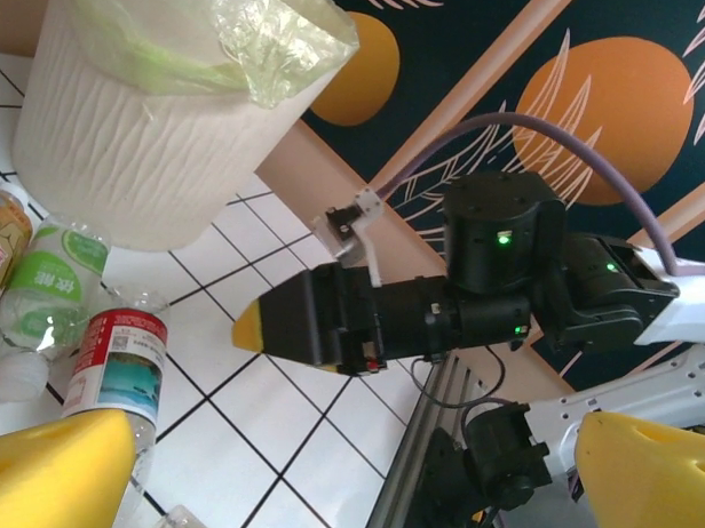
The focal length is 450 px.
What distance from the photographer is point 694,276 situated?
335mm

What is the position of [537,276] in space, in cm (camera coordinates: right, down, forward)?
(12.2, 0.8, 29.8)

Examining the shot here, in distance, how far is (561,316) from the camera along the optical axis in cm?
29.1

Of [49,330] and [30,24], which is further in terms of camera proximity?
[30,24]

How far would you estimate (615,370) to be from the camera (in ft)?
2.421

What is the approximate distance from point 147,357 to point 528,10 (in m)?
0.659

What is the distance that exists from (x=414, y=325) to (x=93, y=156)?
324 mm

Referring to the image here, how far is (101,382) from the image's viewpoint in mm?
307

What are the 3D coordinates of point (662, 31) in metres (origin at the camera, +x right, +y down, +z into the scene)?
(0.404, -0.304, 0.593)

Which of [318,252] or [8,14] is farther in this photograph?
[318,252]

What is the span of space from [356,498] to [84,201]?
0.400 meters

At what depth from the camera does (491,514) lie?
532mm

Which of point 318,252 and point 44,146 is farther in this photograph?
point 318,252

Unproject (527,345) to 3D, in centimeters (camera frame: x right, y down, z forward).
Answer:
(29.9, 14.0, 77.6)

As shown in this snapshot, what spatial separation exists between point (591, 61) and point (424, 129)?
0.249 metres

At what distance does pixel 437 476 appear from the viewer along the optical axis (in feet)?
1.701

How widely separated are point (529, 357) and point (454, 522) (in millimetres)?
359

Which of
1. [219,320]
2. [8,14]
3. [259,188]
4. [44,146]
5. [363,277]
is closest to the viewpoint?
[363,277]

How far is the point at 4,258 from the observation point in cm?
32.2

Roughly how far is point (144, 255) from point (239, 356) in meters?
0.153

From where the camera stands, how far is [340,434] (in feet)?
1.651

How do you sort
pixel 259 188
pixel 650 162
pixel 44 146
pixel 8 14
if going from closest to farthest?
pixel 44 146 < pixel 8 14 < pixel 650 162 < pixel 259 188

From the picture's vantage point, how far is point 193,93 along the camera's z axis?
361 millimetres
